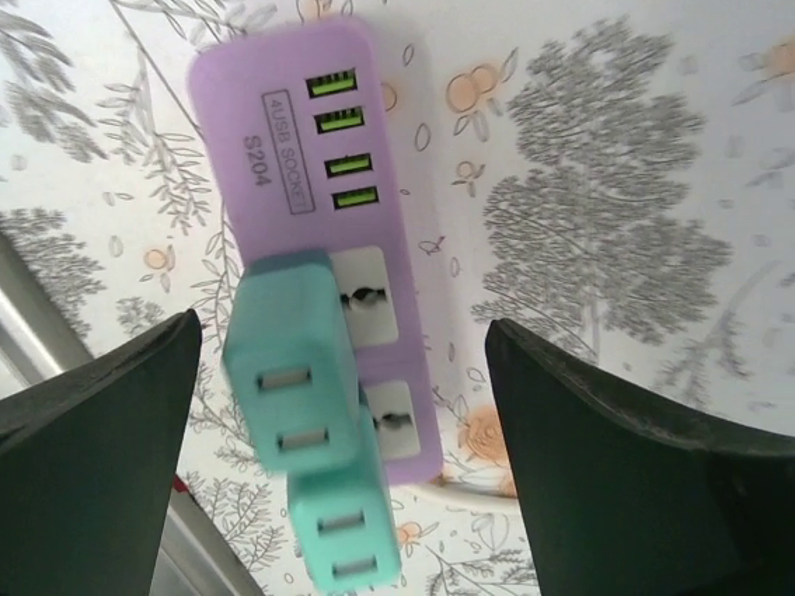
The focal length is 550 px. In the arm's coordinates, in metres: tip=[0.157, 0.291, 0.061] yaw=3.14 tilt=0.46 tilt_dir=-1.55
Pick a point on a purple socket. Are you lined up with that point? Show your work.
Purple socket: at (297, 132)
Going straight down, the gripper lands at: (342, 328)
Offset right in the picture ≈ -0.012 m
Offset up in the picture ≈ 0.050 m
Picture right, in the arm's axes = (cos(yaw), sin(yaw)) = (cos(3.14), sin(3.14)) = (-1.000, 0.002)
Picture up, in the arm's axes = (-sin(yaw), cos(yaw)) = (-0.002, -1.000)
Move = offset right * picture right + offset up * picture up = -0.012 * (-1.000, 0.002) + 0.050 * (-0.002, -1.000) = (0.012, -0.050) m
Goal = tip + move = (0.157, 0.291) + (0.012, -0.050) = (0.169, 0.241) m
Length of the move = sqrt(0.012^2 + (-0.050)^2) = 0.051 m
Lined up (within 0.02 m)? 0.051 >= 0.02, so no
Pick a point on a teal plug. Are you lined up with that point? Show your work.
Teal plug: at (295, 379)
Going straight down, the gripper lands at: (342, 328)
Offset right in the picture ≈ -0.010 m
Offset up in the picture ≈ 0.004 m
Picture right, in the arm's axes = (cos(yaw), sin(yaw)) = (cos(3.14), sin(3.14)) = (-1.000, 0.002)
Picture up, in the arm's axes = (-sin(yaw), cos(yaw)) = (-0.002, -1.000)
Move = offset right * picture right + offset up * picture up = -0.010 * (-1.000, 0.002) + 0.004 * (-0.002, -1.000) = (0.010, -0.004) m
Goal = tip + move = (0.157, 0.291) + (0.010, -0.004) = (0.167, 0.287) m
Length of the move = sqrt(0.010^2 + (-0.004)^2) = 0.011 m
Lined up (within 0.02 m)? 0.011 < 0.02, so yes
